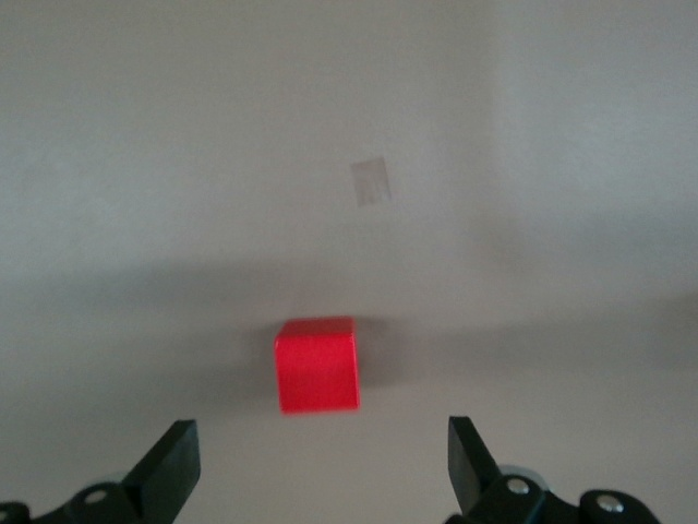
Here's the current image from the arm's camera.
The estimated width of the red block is 5 cm.
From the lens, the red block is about 26 cm away.
